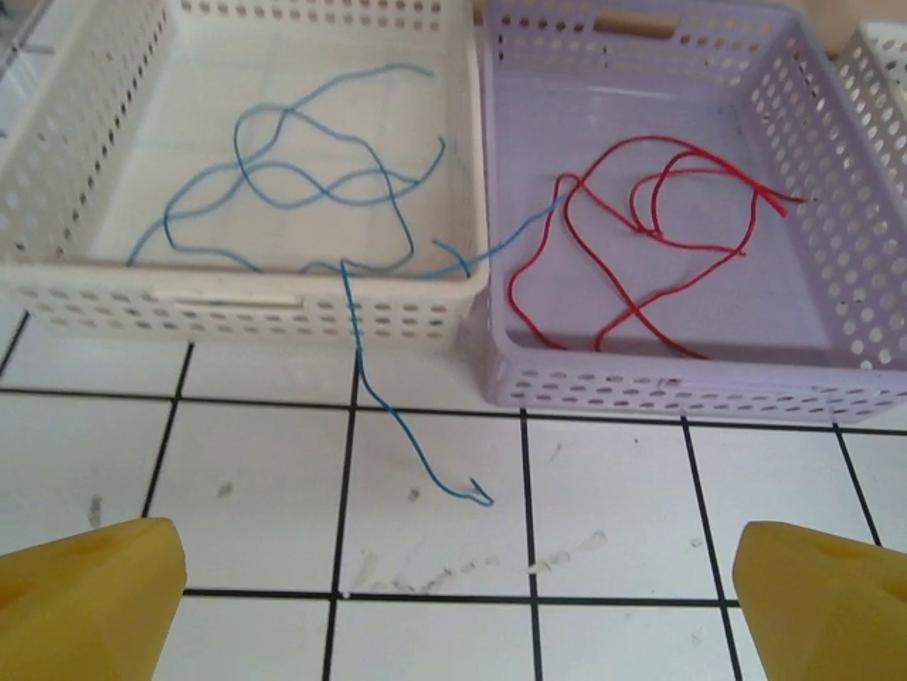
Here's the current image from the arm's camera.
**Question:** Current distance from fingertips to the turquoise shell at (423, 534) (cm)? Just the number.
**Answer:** can't see any turquoise shell

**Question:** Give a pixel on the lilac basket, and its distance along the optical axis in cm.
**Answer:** (849, 270), 36.4 cm

